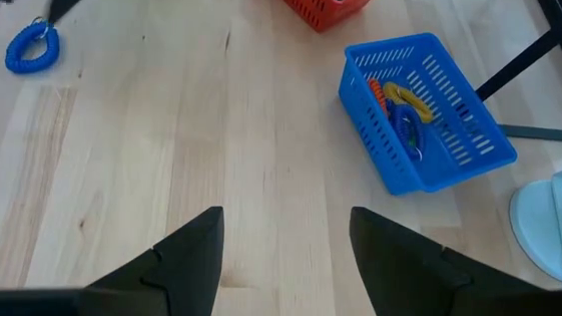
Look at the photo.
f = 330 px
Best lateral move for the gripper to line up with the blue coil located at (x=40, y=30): left.
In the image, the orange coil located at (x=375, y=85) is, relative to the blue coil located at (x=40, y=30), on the right.
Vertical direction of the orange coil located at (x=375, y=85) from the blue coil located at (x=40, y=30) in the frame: down
